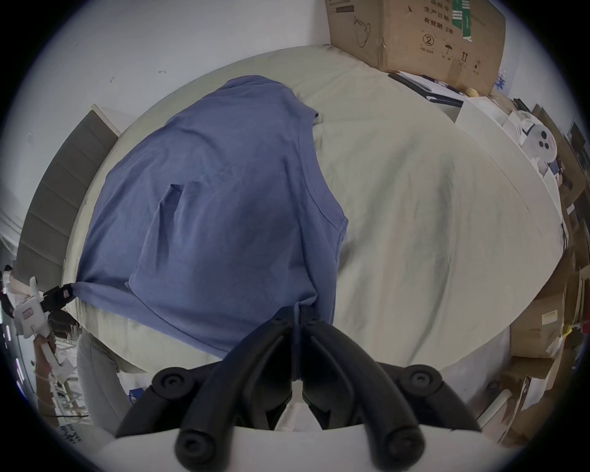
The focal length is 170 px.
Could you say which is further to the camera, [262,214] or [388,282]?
[262,214]

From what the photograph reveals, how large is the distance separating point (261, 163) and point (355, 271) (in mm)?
155

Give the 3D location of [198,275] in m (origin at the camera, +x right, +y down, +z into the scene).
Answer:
(-0.092, 0.037, 0.149)

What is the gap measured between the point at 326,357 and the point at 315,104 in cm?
31.6

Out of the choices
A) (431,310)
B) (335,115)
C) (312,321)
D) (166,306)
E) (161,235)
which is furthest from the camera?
(335,115)

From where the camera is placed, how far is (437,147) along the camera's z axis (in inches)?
6.60

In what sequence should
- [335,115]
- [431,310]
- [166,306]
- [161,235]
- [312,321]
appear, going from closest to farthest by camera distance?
[312,321]
[431,310]
[166,306]
[161,235]
[335,115]

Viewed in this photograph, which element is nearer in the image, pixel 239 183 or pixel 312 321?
pixel 312 321

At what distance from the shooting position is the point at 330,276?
130mm

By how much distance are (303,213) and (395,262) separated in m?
0.091

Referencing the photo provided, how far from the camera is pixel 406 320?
110mm

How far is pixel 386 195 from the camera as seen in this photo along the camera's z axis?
0.504 feet

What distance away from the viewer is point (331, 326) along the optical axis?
0.264ft

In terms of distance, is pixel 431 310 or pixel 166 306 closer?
pixel 431 310

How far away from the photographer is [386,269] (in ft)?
0.422

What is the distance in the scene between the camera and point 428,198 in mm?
145

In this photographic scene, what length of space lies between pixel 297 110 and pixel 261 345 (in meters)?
0.285

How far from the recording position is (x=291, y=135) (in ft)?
0.666

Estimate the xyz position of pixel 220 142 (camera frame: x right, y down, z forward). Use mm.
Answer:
(-111, -140, 222)

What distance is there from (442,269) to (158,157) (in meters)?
0.465

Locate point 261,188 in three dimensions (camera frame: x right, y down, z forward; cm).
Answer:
(-3.5, -4.9, 17.4)

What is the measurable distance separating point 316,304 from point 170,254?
166 millimetres

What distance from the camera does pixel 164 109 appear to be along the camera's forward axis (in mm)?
455
